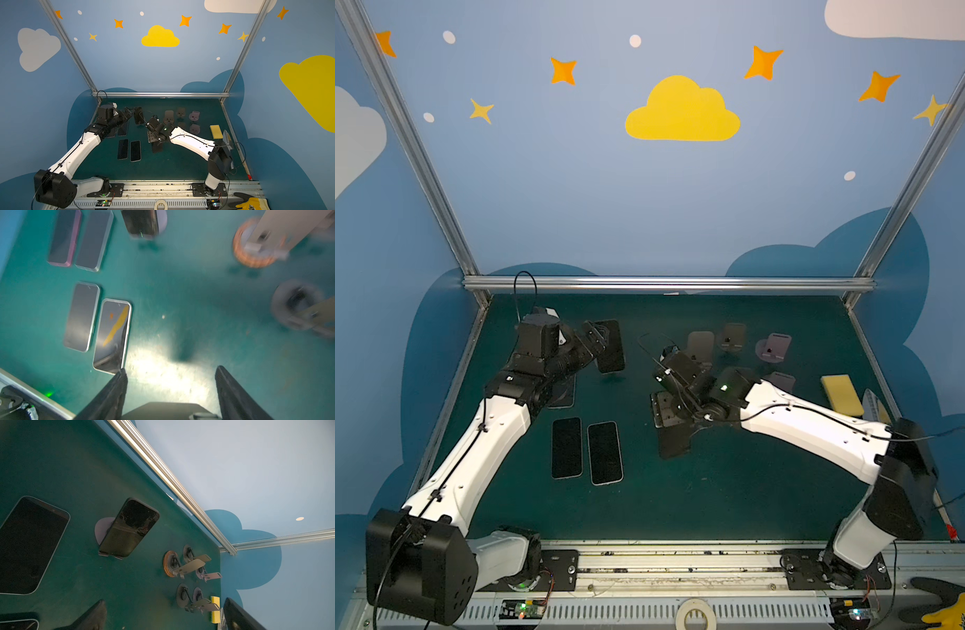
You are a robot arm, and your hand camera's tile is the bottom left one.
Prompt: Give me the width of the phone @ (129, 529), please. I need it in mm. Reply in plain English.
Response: Looks like 68 mm.

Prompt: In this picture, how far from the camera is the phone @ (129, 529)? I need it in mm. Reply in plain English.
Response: The depth is 232 mm.

